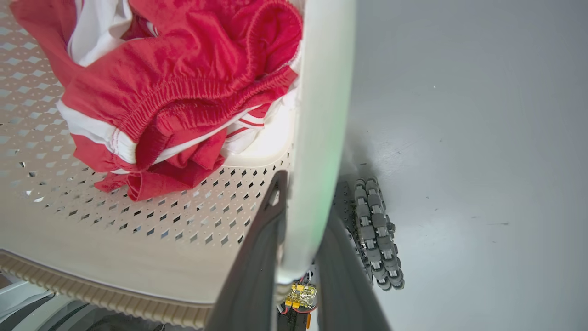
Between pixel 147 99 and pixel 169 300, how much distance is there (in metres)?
0.12

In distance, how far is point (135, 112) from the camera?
0.13 meters

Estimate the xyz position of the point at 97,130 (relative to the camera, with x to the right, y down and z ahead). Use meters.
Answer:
(-0.119, -0.020, 0.135)

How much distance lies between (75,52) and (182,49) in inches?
3.56

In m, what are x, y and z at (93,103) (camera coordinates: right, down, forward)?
(-0.120, -0.036, 0.133)

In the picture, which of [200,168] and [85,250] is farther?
[200,168]

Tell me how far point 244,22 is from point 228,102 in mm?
49

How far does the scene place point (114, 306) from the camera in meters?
0.11

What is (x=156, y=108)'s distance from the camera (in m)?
0.14

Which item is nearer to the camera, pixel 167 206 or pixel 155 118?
pixel 155 118

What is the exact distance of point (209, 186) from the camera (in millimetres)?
197

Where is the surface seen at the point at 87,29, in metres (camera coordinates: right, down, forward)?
(-0.144, -0.095, 0.153)

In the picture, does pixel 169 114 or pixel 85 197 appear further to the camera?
pixel 85 197

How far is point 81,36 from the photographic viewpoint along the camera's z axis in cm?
15.3

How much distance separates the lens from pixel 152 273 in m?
0.13

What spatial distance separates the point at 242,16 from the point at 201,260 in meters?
0.16

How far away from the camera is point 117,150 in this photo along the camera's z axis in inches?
5.46

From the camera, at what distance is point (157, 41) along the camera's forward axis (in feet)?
0.44

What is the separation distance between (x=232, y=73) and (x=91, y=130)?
9.5 centimetres

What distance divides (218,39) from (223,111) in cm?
4.3

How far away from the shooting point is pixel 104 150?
150 mm
